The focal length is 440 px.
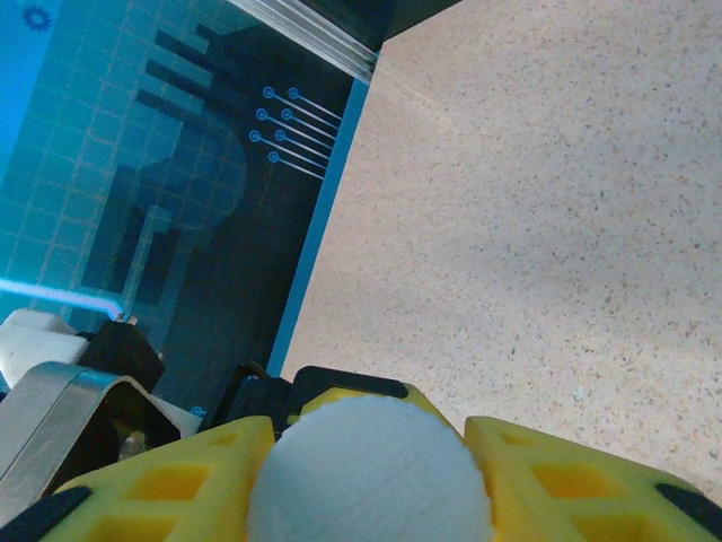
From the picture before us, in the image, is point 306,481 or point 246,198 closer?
point 306,481

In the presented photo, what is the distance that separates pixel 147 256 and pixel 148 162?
135mm

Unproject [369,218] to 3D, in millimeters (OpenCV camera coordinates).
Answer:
(9, -77, 601)

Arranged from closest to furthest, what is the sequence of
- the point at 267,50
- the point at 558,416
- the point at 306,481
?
the point at 306,481 < the point at 558,416 < the point at 267,50

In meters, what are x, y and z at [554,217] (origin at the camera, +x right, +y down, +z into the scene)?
(0.160, -0.049, 0.368)

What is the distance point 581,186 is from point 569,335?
0.122 m

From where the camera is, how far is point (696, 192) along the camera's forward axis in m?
0.286

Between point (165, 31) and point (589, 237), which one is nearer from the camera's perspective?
point (589, 237)

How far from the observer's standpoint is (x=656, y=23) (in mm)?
340

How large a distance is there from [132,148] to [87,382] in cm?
60.8

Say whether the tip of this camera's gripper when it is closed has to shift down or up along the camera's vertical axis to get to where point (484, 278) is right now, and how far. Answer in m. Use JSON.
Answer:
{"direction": "up", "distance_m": 0.032}

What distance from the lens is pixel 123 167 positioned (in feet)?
1.987

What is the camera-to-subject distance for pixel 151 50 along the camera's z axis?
1.992 feet

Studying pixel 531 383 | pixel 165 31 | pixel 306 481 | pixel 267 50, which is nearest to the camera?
pixel 306 481

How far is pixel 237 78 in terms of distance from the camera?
26.50 inches

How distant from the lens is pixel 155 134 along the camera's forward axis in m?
0.622

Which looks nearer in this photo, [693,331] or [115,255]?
[693,331]

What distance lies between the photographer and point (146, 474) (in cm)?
6.8

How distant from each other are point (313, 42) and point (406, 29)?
0.516ft

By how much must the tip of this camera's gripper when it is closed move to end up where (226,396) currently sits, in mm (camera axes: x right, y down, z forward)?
(-52, 11, 72)

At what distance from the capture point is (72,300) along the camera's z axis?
59.3cm

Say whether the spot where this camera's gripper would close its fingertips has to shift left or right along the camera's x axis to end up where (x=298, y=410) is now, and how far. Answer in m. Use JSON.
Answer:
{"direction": "left", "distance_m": 0.022}

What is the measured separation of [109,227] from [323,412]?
2.083 feet

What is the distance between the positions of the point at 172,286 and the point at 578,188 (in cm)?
55.7

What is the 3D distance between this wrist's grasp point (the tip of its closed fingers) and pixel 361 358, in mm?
443

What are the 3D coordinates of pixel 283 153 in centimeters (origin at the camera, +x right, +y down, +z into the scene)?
(-13.0, -20.2, 72.7)

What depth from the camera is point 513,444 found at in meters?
0.077
